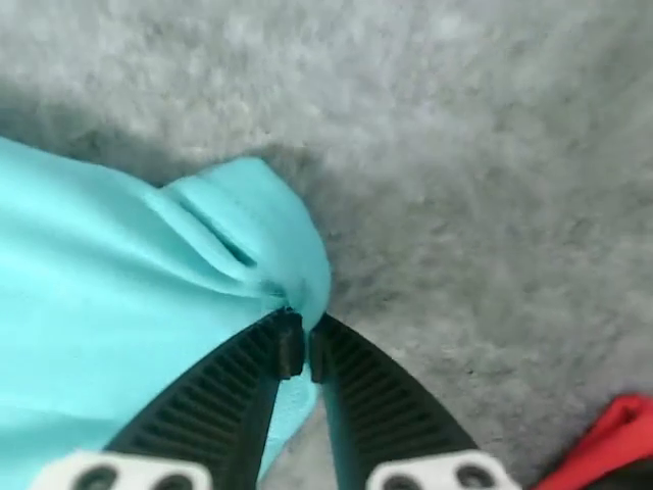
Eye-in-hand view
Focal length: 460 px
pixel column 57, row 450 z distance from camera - 13.5cm
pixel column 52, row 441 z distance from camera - 13.5cm
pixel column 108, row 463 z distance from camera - 7.1cm
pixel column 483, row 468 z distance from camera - 7.4cm
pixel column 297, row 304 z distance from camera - 12.1cm
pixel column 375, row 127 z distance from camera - 11.1cm
